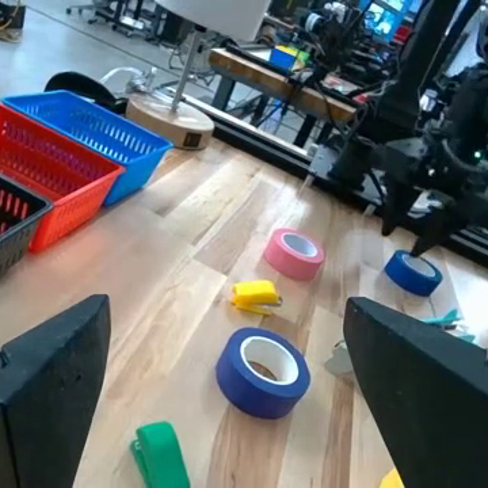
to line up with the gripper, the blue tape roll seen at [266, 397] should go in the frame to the left.
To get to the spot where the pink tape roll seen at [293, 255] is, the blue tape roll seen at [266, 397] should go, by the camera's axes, 5.7cm right, 9.0cm up and 16.9cm forward.
